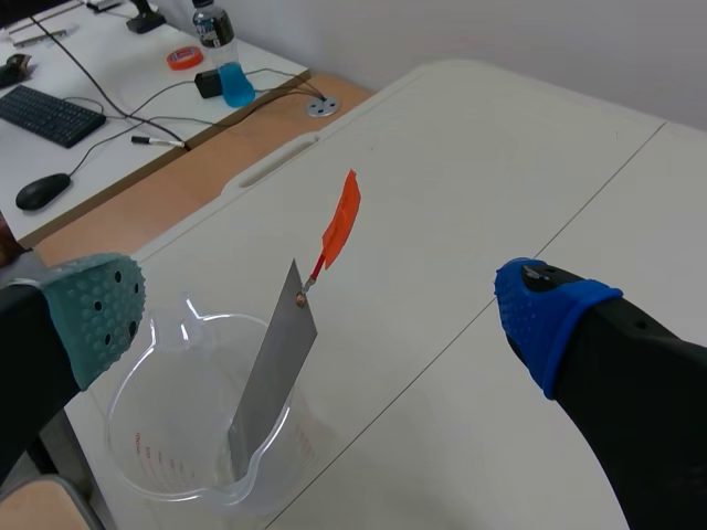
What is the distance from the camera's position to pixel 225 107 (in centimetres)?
94.8

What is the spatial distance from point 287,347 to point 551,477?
0.565 ft

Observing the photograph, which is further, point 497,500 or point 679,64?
point 679,64

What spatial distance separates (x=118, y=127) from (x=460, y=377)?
0.981 meters

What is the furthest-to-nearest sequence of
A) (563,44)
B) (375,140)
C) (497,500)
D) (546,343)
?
(563,44) > (375,140) > (497,500) > (546,343)

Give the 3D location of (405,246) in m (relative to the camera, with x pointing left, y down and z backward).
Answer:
(-0.038, -0.013, -0.363)

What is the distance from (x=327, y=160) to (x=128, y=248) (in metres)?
0.459

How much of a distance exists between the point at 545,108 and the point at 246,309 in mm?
362

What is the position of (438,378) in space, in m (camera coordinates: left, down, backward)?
(-0.052, 0.077, -0.288)

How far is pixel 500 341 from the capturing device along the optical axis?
29.8 centimetres

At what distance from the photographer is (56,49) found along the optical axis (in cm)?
129.9

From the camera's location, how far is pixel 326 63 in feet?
3.193

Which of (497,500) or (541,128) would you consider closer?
(497,500)

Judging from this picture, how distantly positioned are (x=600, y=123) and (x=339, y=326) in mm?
329

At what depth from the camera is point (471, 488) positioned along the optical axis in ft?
0.803

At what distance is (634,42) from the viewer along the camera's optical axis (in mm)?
504

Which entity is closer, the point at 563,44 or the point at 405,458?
the point at 405,458

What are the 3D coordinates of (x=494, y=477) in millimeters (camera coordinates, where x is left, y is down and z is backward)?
(-77, 124, -247)

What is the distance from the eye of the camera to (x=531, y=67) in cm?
62.0

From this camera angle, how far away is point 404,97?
49.7 cm

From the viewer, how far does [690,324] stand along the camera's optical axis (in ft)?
0.940

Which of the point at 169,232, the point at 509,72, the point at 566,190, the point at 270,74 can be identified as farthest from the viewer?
the point at 270,74

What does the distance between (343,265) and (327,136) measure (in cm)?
18.0
